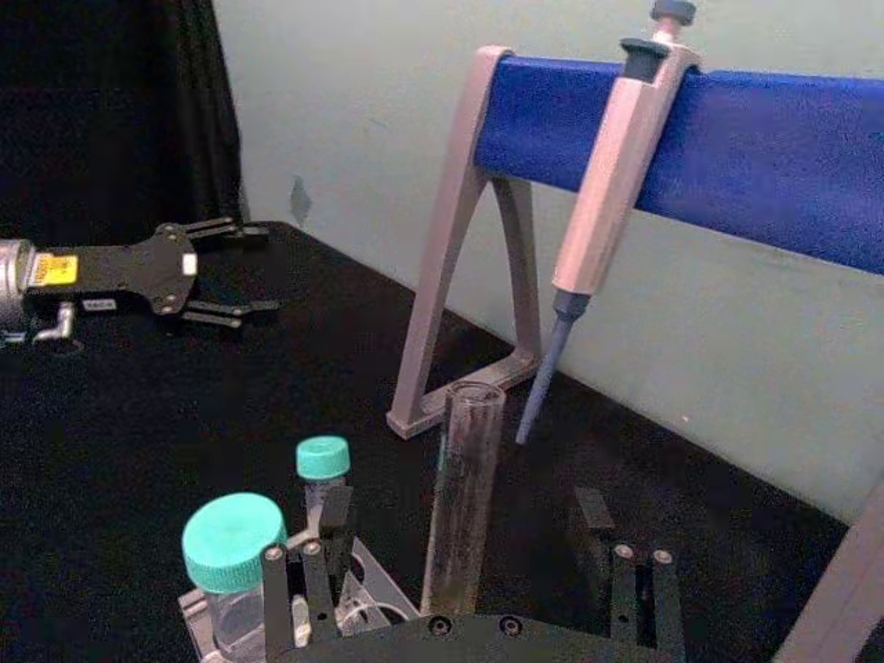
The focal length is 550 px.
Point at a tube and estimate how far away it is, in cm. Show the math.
Position in the image: (463, 491)
Endpoints: (434, 497), (489, 505)
Span in the image = √((489 - 434)² + (505 - 497)²) = 56 px
Actual span ≈ 1.7 cm
Depth = focal length · actual span / span in the image = 550 · 1.7 / 56 = 16.7 cm
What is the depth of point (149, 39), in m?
0.839
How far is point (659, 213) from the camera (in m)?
0.263
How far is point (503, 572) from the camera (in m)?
0.322
